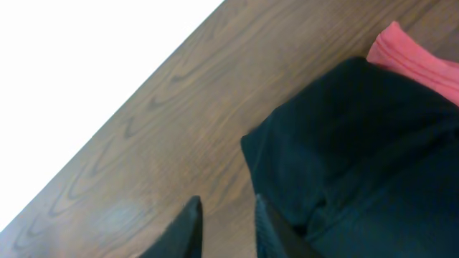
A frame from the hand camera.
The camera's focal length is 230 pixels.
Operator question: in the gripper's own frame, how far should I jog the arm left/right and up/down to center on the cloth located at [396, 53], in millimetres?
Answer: The sideways and vertical offset from the gripper's axis to the cloth located at [396, 53] is 162 mm right and 44 mm up.
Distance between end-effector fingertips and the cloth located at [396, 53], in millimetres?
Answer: Around 233 mm to the cloth located at [396, 53].
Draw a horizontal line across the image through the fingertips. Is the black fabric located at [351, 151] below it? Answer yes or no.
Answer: No.
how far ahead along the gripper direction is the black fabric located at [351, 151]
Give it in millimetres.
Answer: 119 mm in the pointing direction.
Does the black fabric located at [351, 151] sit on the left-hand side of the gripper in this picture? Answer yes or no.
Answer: no
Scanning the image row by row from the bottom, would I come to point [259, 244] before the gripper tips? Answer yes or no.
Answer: Yes.
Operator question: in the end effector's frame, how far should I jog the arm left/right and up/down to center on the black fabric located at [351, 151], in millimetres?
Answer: Move the gripper 117 mm right and 40 mm down.
